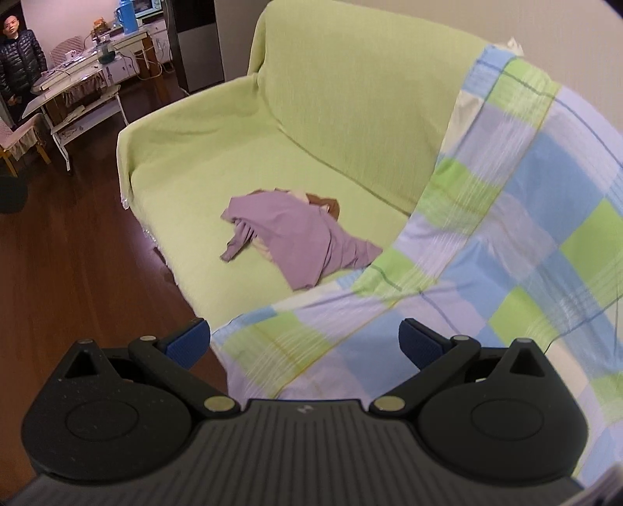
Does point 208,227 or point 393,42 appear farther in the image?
point 208,227

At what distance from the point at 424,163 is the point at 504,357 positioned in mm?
641

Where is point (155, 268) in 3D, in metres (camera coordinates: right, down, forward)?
(-0.707, 0.066, 1.216)

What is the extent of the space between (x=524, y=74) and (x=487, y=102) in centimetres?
10.3

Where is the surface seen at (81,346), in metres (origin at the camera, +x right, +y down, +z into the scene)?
(-0.073, 0.030, 0.069)

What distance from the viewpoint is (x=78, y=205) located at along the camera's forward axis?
1438 millimetres

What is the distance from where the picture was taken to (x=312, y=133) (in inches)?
32.04

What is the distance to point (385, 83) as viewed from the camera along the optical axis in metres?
0.571

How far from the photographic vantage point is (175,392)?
0.061m

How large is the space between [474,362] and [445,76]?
585mm

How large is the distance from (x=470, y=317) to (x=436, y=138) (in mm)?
383

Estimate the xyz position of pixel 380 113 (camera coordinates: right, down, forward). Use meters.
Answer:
(0.179, -0.345, 0.639)

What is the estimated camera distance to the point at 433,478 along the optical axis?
3.5 cm

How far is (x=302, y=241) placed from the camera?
2.005 feet

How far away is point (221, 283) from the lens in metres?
0.624

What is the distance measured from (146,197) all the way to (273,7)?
0.719m

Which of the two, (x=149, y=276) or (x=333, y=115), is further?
(x=149, y=276)

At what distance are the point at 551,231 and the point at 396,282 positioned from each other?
0.350m

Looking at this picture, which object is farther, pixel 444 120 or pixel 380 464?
pixel 444 120

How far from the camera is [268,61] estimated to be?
822 mm

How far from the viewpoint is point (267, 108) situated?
89.9 cm

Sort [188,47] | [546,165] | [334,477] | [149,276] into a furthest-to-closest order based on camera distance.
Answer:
[188,47] > [149,276] > [546,165] > [334,477]

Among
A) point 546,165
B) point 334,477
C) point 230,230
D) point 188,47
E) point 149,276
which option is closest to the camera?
point 334,477
